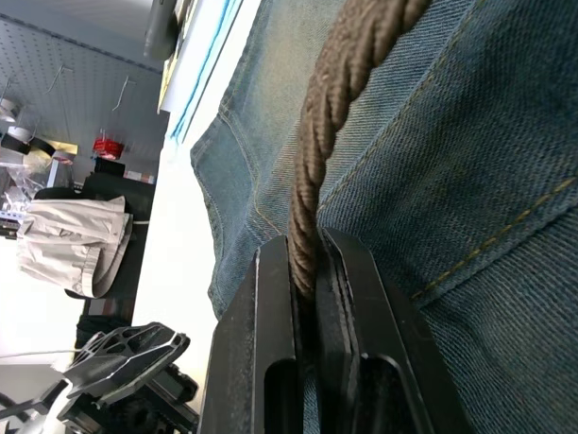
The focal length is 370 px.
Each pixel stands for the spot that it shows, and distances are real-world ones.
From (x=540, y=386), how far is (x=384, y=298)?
1.51 inches

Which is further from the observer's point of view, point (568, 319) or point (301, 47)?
point (301, 47)

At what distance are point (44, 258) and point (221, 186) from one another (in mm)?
1014

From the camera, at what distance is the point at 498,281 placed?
8.2 cm

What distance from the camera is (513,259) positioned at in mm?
80

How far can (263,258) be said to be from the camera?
0.248 feet

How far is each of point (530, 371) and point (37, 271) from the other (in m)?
1.273

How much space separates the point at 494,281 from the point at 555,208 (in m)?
0.020

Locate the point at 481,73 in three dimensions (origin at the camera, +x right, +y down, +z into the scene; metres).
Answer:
(0.046, -0.035, 0.088)

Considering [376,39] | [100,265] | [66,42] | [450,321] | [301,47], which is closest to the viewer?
[376,39]

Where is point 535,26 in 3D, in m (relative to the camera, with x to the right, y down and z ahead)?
(0.054, -0.041, 0.079)

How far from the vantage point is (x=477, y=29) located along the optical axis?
0.089 m

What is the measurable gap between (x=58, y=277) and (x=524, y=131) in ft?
4.094

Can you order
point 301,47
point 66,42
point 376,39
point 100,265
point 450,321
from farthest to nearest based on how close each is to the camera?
point 100,265, point 66,42, point 301,47, point 450,321, point 376,39

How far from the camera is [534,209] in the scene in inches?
3.05

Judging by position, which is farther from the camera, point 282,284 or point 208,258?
point 208,258

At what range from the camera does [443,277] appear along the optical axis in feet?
0.303

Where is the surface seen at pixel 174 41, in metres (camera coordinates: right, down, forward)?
(-0.162, -0.247, 0.513)

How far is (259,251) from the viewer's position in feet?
0.259

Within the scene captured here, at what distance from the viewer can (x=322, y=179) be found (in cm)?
7.0

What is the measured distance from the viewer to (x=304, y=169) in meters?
0.070

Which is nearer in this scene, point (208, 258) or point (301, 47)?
point (301, 47)

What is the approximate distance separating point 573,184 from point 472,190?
0.066 feet
